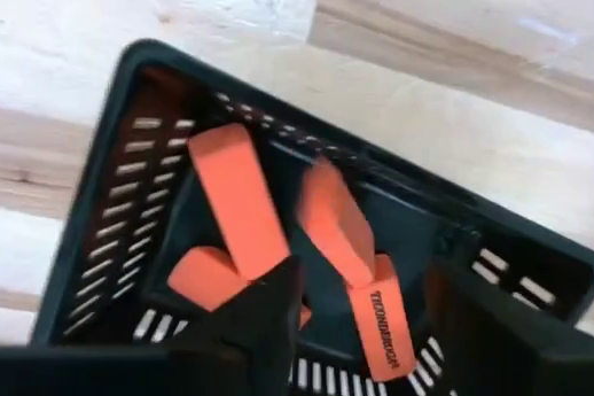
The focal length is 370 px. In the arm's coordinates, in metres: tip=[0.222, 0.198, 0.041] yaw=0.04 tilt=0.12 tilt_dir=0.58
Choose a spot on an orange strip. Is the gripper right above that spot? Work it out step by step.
Orange strip: at (333, 219)
Going straight down, the gripper lands at: (351, 238)
Offset right in the image ≈ -0.007 m
Offset up in the image ≈ 0.008 m
Image right, in the arm's axes = (cos(yaw), sin(yaw)) = (cos(0.04), sin(0.04)) = (0.999, 0.040)
Image up, in the arm's axes = (-sin(yaw), cos(yaw)) = (-0.040, 0.999)
Move = offset right × image right + offset up × image up = -0.007 × (0.999, 0.040) + 0.008 × (-0.040, 0.999) = (-0.007, 0.008) m
Goal = tip + move = (0.222, 0.198) + (-0.007, 0.008) = (0.215, 0.206) m
Distance to move = √((-0.007)² + 0.008²) = 0.011 m
Lined up (within 0.02 m)? 0.011 < 0.02, so yes
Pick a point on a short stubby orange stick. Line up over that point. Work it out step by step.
Short stubby orange stick: at (223, 154)
Going straight down, the gripper lands at: (351, 238)
Offset right in the image ≈ -0.045 m
Offset up in the image ≈ 0.030 m
Image right, in the arm's axes = (cos(yaw), sin(yaw)) = (cos(0.04), sin(0.04)) = (0.999, 0.040)
Image up, in the arm's axes = (-sin(yaw), cos(yaw)) = (-0.040, 0.999)
Move = offset right × image right + offset up × image up = -0.045 × (0.999, 0.040) + 0.030 × (-0.040, 0.999) = (-0.046, 0.028) m
Goal = tip + move = (0.222, 0.198) + (-0.046, 0.028) = (0.176, 0.226) m
Distance to move = √((-0.046)² + 0.028²) = 0.054 m
Lined up to begin with (within 0.02 m)? 0.054 ≥ 0.02, so no
